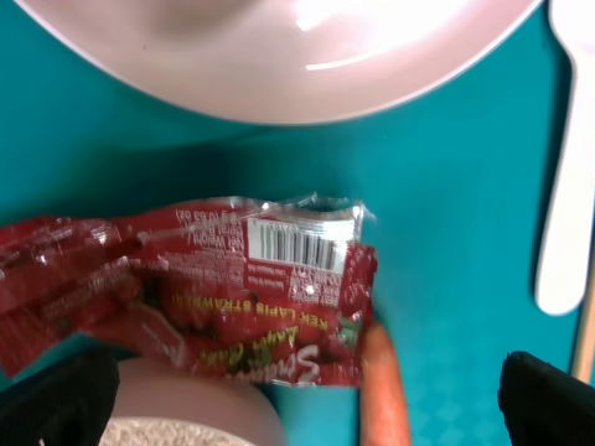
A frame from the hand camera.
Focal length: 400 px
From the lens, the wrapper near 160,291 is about 148 mm away.
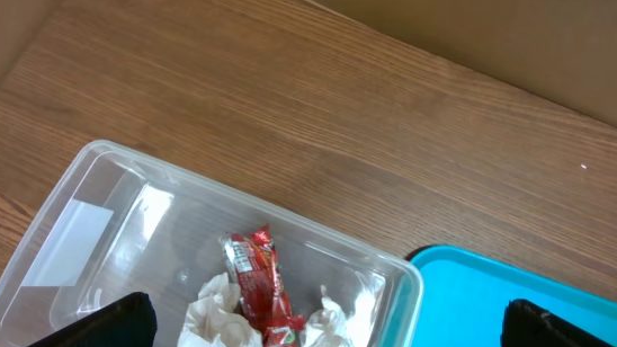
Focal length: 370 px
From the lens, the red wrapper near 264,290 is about 353 mm away.
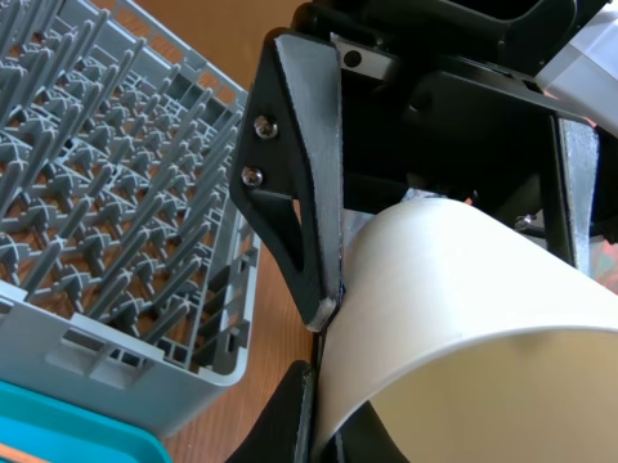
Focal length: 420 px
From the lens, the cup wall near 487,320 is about 63 mm away.
